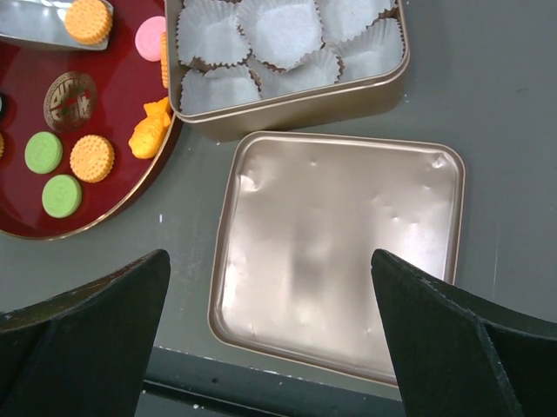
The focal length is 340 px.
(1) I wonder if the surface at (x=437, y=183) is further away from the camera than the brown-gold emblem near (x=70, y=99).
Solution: nope
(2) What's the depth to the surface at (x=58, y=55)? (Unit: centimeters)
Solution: 37.6 cm
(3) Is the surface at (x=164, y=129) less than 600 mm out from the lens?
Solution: yep
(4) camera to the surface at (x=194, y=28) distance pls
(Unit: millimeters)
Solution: 320 mm
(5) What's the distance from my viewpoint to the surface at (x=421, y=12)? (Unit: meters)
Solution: 0.286 m
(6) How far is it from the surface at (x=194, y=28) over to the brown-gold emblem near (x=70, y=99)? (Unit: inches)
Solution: 6.3 in
